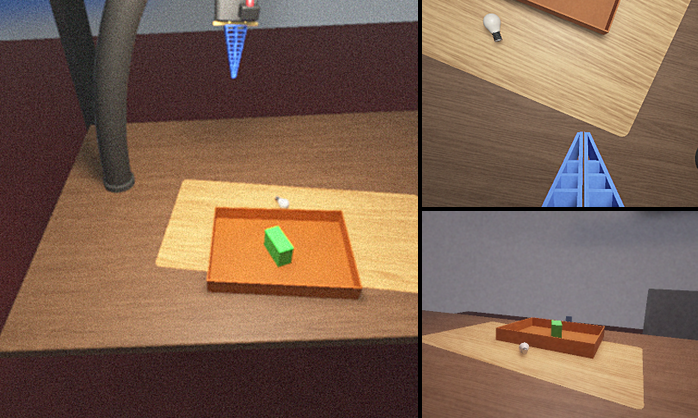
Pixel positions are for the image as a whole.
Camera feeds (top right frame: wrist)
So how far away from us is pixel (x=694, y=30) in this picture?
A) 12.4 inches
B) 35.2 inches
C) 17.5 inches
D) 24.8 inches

C) 17.5 inches

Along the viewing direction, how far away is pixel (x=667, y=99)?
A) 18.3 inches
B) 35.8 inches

A) 18.3 inches

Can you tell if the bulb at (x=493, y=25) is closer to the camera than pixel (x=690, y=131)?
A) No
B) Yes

B) Yes

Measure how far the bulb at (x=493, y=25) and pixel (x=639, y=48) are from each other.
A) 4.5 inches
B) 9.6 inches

B) 9.6 inches

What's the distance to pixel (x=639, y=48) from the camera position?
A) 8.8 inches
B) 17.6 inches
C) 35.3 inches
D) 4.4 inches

B) 17.6 inches

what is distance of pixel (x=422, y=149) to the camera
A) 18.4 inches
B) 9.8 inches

A) 18.4 inches

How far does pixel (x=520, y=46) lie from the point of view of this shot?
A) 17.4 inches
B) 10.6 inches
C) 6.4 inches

A) 17.4 inches

